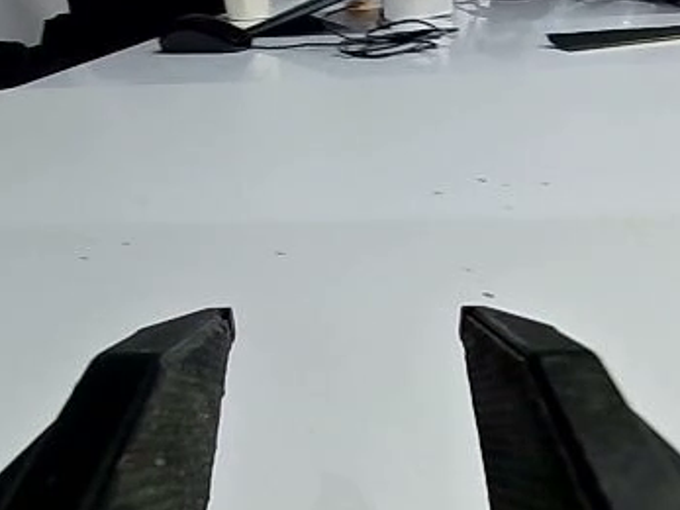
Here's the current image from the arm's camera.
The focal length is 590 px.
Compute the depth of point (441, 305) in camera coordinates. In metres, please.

Around 0.174 m

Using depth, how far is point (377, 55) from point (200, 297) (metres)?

Around 0.437 m

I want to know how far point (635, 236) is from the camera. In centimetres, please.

Around 20.6 cm

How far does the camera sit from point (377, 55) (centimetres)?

Around 56.6 cm

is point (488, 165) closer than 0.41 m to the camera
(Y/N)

Y

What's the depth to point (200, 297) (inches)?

Around 7.3 in

